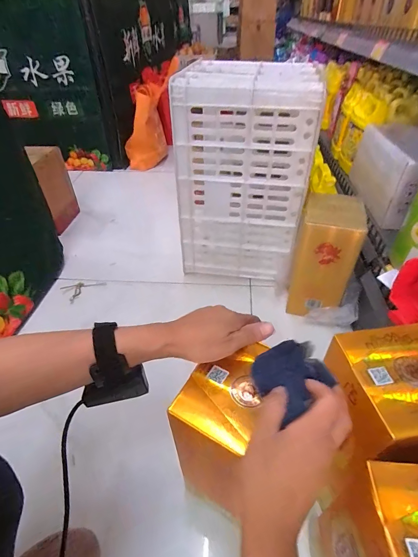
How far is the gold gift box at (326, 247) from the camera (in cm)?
75.9
